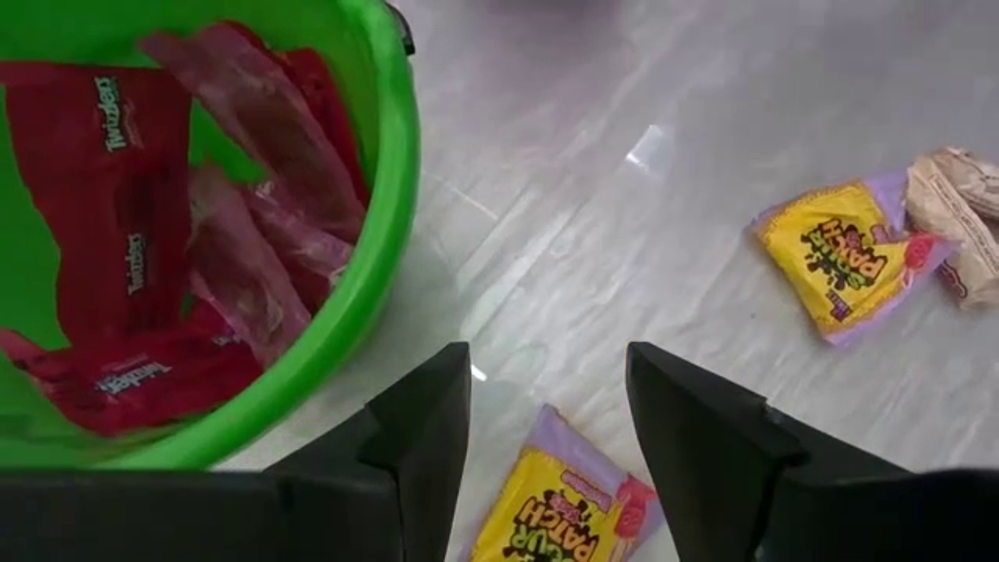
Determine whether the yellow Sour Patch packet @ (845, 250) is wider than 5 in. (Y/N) N
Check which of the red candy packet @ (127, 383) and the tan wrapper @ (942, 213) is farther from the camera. the tan wrapper
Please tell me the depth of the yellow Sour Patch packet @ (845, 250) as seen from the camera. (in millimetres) roughly 250 mm
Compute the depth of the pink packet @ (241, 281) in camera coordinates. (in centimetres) roughly 21.8 cm
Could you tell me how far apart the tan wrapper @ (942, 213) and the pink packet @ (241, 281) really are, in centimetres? roughly 33.7 cm
